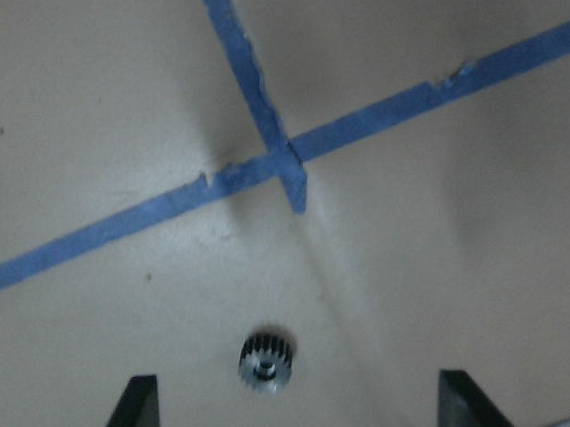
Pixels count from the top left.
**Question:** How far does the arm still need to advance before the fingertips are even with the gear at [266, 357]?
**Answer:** 48 millimetres

